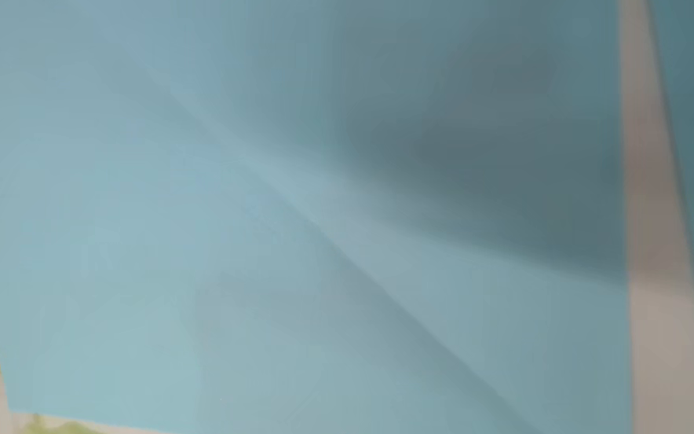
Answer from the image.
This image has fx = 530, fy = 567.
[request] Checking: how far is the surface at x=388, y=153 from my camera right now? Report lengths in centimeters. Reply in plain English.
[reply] The camera sees the surface at x=388, y=153 at a depth of 13.6 cm.
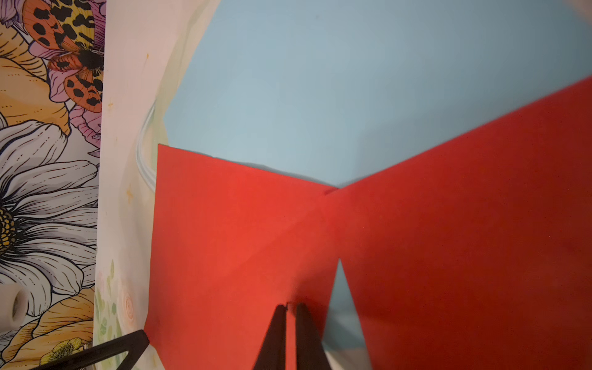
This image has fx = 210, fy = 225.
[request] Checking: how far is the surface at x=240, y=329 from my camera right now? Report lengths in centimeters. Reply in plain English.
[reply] The camera sees the surface at x=240, y=329 at a depth of 12.8 cm.
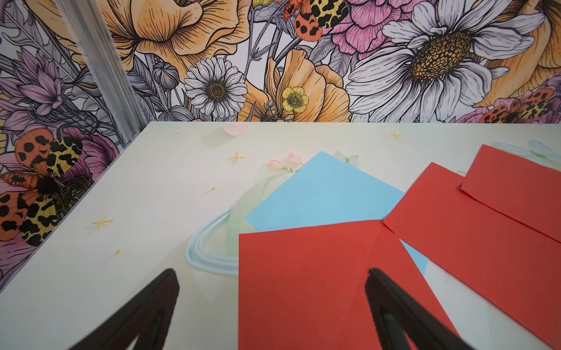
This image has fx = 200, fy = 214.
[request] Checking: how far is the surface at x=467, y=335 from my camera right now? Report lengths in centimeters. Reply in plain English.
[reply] The camera sees the surface at x=467, y=335 at a depth of 16.8 cm.
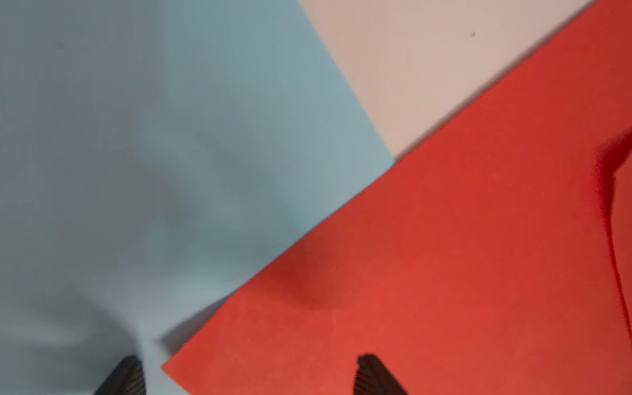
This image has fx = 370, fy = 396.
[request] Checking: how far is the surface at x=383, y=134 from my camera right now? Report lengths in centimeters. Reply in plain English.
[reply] The camera sees the surface at x=383, y=134 at a depth of 10.5 cm.
